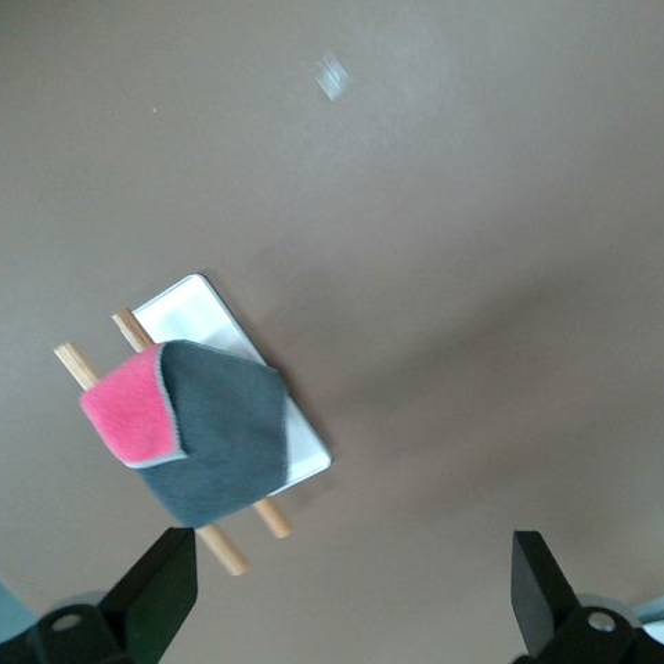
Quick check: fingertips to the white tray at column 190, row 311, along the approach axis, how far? Roughly 36.8 cm
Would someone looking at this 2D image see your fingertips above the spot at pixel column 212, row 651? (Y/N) Y
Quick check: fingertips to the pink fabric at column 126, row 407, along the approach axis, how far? Roughly 24.6 cm
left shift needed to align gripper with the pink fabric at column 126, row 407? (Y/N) Y
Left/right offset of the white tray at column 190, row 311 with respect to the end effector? 18.7 cm left
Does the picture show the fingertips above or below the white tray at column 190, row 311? Below
